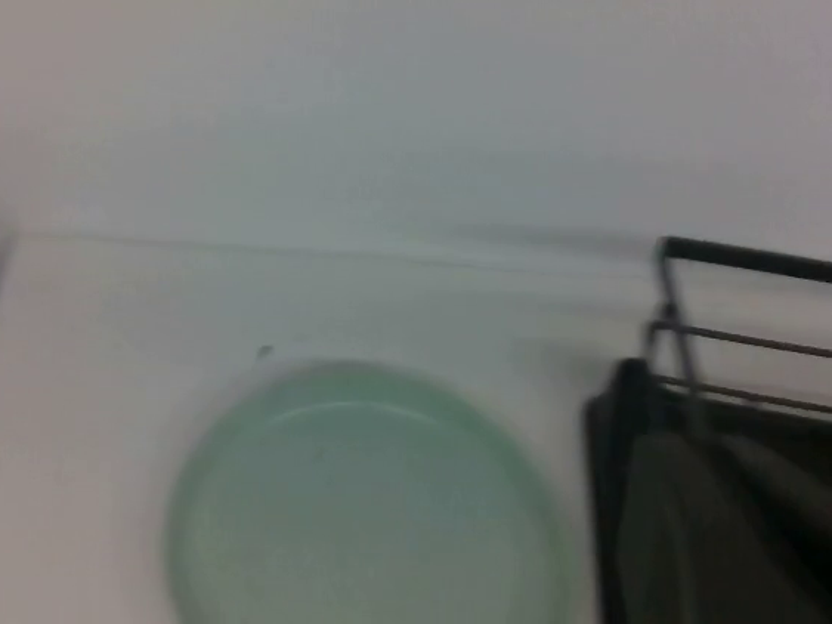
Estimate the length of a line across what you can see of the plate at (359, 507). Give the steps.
Real span ≈ 19.2 cm
Edge pixels: (173, 493), (549, 493)
Apparent span = 549 − 173 = 376 px
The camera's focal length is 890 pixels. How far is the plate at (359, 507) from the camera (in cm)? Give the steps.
Distance = focal length × real span ÷ apparent span = 890 × 19.2 ÷ 376 = 45.4 cm
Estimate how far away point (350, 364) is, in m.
0.512
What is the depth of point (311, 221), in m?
0.554
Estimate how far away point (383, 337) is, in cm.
52.9
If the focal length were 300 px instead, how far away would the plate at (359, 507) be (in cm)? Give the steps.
Distance = focal length × real span ÷ apparent span = 300 × 19.2 ÷ 376 = 15.3 cm
